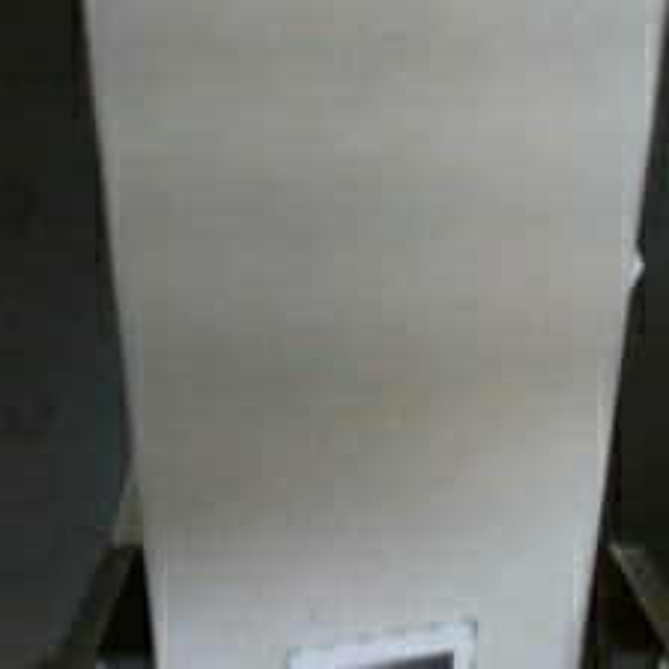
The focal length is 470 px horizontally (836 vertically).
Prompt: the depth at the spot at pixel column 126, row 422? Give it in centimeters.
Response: approx. 22.6 centimeters

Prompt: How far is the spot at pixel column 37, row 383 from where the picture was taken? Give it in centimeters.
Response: approx. 21.3 centimeters

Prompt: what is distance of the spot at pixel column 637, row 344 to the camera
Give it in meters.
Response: approx. 0.279 meters

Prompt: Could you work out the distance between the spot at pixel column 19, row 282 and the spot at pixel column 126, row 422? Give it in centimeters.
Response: approx. 5.6 centimeters

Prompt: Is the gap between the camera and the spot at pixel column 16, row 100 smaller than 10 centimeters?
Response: no

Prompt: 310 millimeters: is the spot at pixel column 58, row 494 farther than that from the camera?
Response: no

